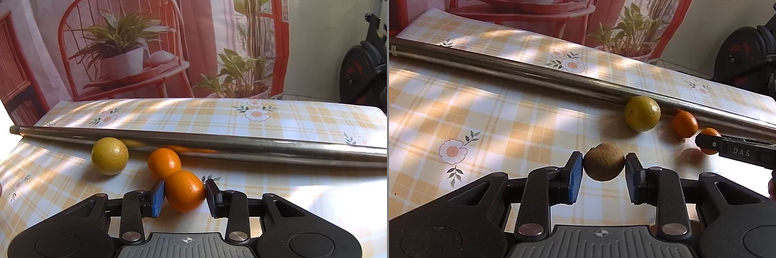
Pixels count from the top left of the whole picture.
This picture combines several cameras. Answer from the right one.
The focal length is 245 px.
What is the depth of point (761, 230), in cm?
5.2
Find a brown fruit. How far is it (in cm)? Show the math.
Position in the image: (604, 162)
Edge pixels: (596, 146), (612, 179)
Size in pixels = √((612 - 596)² + (179 - 146)²) = 37 px
Actual size ≈ 2.2 cm
Depth = focal length · actual size / size in pixels = 245 · 2.2 / 37 = 14.6 cm
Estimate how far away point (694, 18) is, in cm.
136.3
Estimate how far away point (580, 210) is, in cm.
22.2
